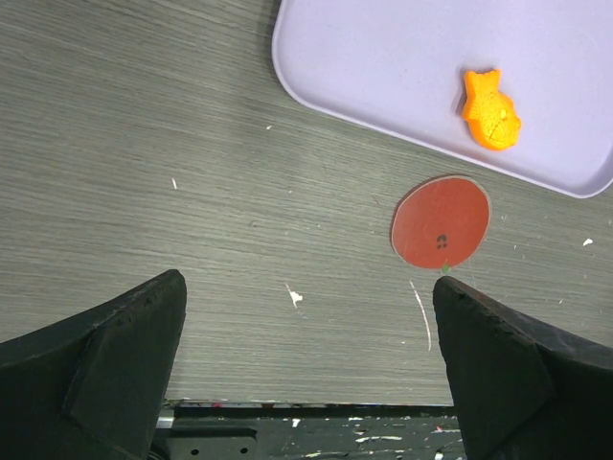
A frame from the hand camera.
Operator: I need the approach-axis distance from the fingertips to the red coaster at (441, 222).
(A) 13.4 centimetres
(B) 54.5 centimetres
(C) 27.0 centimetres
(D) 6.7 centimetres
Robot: A
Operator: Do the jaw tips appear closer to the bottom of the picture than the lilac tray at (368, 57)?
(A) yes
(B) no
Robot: A
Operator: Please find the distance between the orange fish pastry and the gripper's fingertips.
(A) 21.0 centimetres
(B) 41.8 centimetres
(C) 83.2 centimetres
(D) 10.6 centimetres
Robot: A
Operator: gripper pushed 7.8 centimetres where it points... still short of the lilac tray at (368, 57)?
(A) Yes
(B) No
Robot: A
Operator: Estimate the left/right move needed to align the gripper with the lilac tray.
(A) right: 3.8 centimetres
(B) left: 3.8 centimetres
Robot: A
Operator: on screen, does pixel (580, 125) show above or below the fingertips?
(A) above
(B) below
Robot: A
